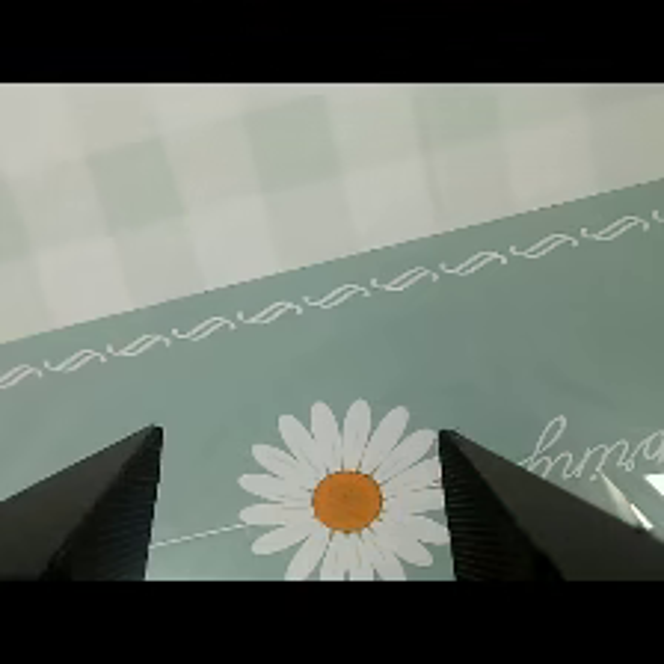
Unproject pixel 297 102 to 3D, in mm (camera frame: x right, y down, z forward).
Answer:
(-5, -113, 334)

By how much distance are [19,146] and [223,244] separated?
0.11m

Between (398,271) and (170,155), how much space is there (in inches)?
4.89

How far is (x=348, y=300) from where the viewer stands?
35.9 centimetres

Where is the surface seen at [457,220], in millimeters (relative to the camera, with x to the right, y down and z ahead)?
(73, -60, 349)

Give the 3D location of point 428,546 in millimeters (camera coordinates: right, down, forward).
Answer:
(66, 113, 395)

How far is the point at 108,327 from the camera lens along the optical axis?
36.3cm

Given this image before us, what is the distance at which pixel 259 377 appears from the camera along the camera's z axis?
0.37 meters

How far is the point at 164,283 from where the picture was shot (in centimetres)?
35.7

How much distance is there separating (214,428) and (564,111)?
0.766 feet

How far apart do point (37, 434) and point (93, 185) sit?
13.6 cm

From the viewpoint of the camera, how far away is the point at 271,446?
1.243 feet

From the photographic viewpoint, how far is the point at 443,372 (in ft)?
1.21

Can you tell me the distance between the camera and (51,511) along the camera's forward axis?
8.7 centimetres

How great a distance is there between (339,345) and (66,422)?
150mm

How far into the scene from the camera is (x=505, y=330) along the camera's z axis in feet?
1.19

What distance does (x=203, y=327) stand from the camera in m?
0.36
